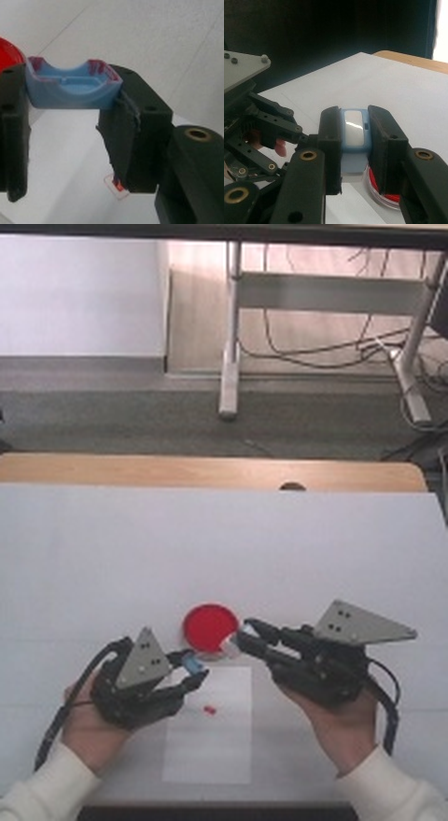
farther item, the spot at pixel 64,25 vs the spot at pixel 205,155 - the spot at pixel 64,25
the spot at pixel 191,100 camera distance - 199 millimeters
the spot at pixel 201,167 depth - 67 millimeters
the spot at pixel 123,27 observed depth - 235 millimeters
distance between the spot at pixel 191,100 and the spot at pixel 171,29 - 69 millimeters
